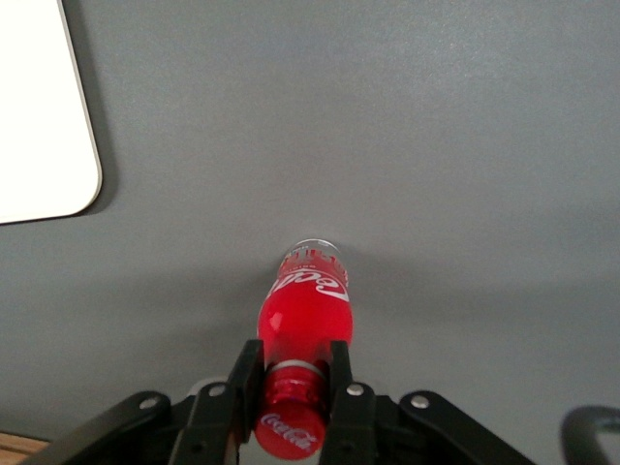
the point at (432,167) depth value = 28.0 centimeters
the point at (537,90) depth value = 26.6 centimeters
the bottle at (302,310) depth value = 16.4 centimeters
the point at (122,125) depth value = 28.0 centimeters
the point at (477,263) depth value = 29.4 centimeters
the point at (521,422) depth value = 32.0 centimeters
